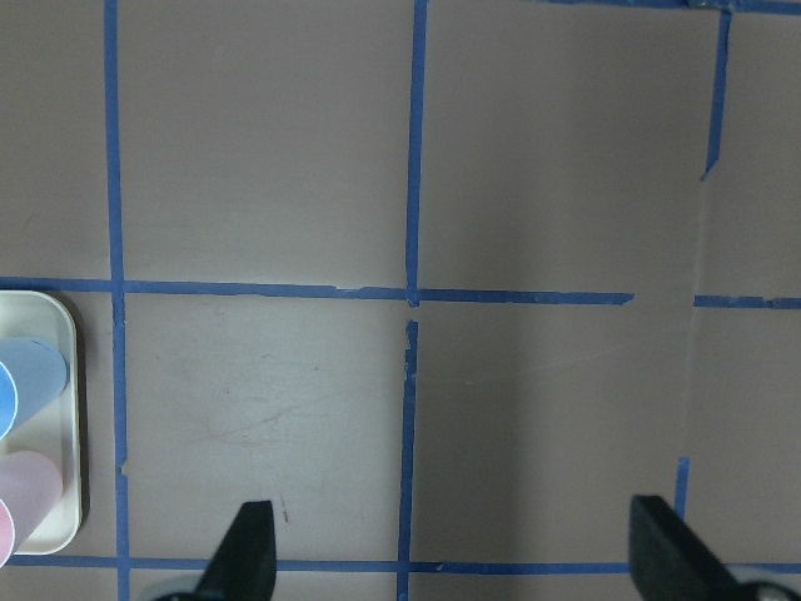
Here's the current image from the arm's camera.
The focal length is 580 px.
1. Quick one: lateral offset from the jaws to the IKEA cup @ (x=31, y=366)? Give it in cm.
28.1 cm to the left
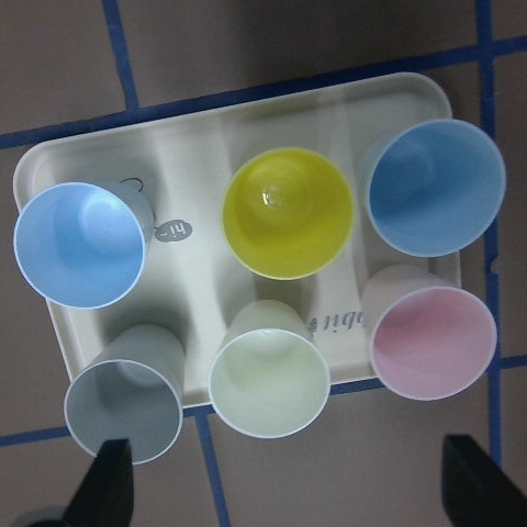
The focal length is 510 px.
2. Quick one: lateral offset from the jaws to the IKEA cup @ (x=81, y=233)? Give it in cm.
12.9 cm to the left
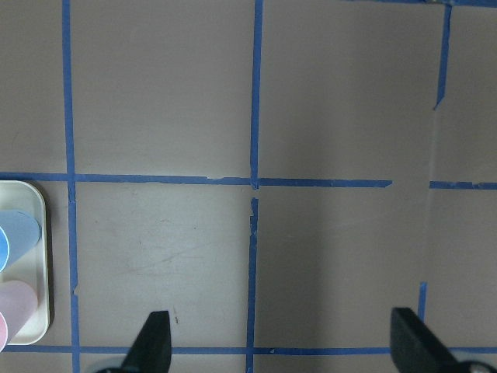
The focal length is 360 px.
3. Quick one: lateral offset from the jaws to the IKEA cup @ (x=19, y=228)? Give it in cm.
28.2 cm to the left
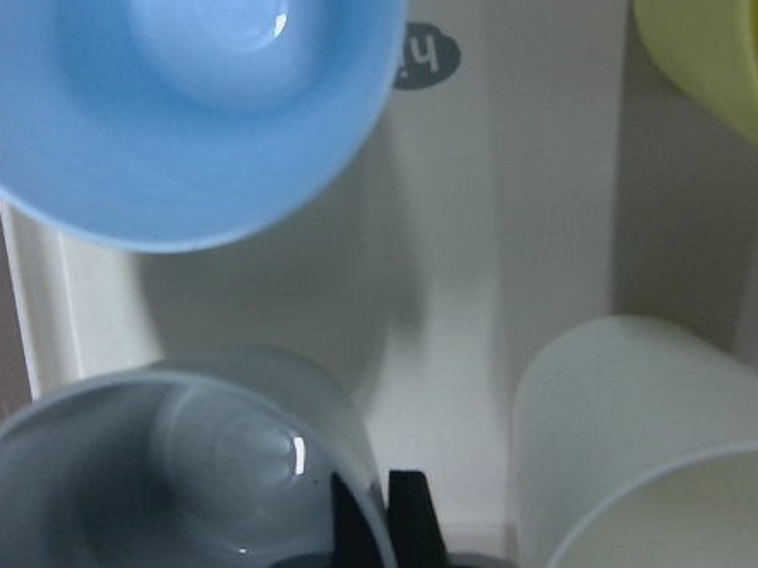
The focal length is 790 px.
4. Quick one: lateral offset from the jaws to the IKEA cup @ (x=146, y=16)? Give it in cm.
5.5 cm to the left
